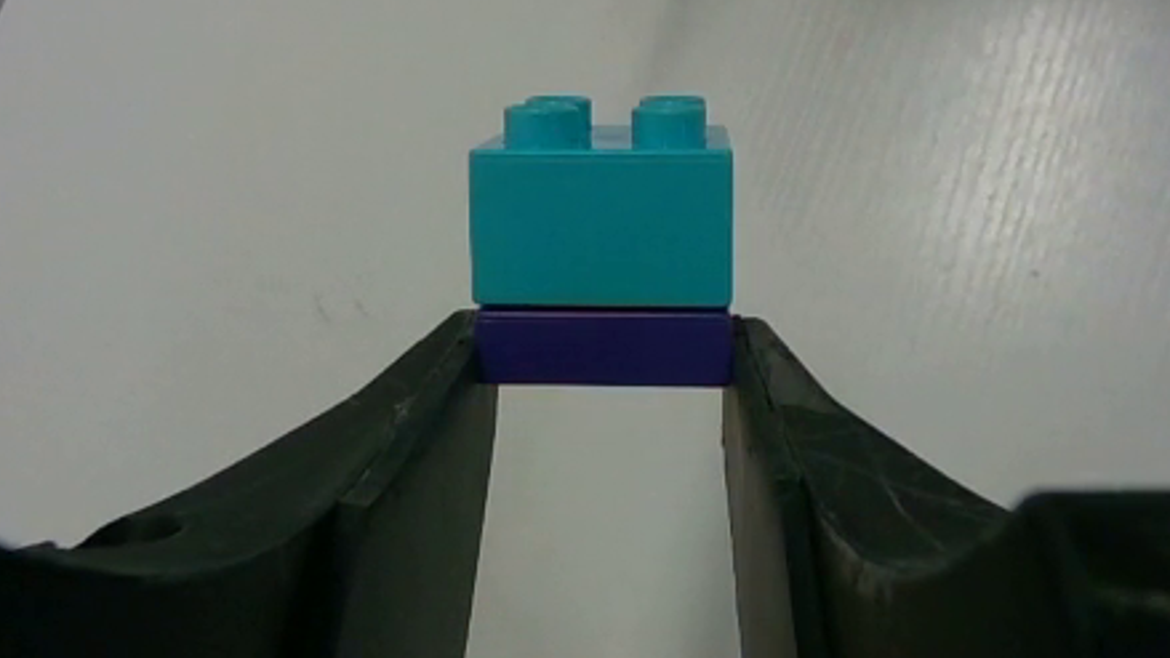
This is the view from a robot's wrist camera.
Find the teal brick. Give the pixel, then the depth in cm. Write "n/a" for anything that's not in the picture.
(603,225), 12.3 centimeters
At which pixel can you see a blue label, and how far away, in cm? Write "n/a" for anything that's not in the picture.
n/a
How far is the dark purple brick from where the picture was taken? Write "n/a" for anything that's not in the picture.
About 12.7 centimeters
